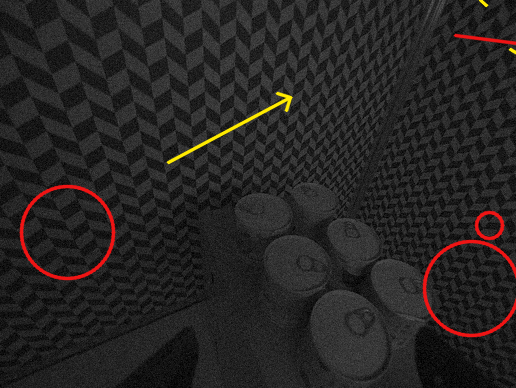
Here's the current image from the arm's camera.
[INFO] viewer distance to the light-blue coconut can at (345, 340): 17 centimetres
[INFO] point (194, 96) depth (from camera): 40 centimetres
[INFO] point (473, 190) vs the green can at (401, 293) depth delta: 26 centimetres
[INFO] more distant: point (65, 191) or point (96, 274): Point (96, 274)
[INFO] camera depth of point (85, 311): 53 centimetres
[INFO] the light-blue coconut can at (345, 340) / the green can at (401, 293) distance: 9 centimetres
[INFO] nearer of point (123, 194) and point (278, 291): Point (278, 291)
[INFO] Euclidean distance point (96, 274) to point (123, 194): 18 centimetres
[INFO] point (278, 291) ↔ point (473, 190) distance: 60 centimetres
